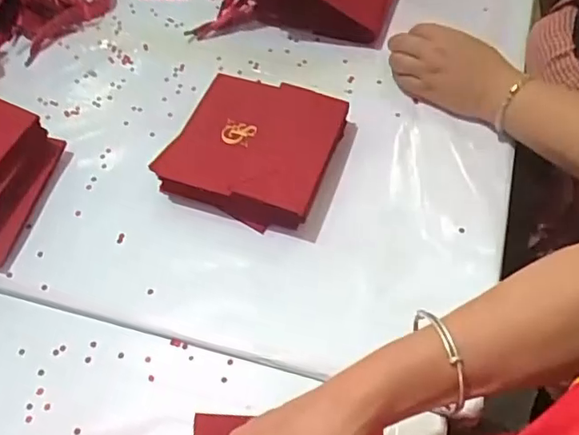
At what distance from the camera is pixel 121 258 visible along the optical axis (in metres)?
0.511

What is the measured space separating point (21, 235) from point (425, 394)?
15.85 inches

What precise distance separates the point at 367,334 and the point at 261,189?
0.494 feet

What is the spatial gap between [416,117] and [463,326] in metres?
0.309

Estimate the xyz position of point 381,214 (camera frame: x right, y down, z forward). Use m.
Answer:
(0.084, -0.003, 0.520)

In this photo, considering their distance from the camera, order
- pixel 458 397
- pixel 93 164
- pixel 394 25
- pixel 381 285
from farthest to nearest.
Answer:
pixel 394 25, pixel 93 164, pixel 381 285, pixel 458 397

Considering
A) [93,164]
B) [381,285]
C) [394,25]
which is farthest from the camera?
[394,25]

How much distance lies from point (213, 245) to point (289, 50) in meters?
0.257

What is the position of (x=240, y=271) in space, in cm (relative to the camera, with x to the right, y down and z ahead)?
(-4.3, 4.7, 49.6)

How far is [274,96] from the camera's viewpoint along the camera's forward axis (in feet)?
1.833

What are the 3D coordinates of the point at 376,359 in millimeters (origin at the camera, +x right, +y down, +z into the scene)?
(49, 79, 320)

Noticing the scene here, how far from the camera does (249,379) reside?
17.77 inches

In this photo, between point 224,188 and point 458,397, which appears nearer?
point 458,397

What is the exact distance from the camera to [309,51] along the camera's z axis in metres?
0.643

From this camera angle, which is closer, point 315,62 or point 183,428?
point 183,428

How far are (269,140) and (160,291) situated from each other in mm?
169

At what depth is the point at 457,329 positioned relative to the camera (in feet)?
1.050

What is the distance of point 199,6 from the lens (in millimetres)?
702

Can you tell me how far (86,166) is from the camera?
57.0cm

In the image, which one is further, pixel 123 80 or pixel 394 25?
pixel 394 25

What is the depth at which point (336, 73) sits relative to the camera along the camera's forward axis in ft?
2.047

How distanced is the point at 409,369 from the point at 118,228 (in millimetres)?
319

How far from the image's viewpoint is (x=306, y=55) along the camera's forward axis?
63.8 cm
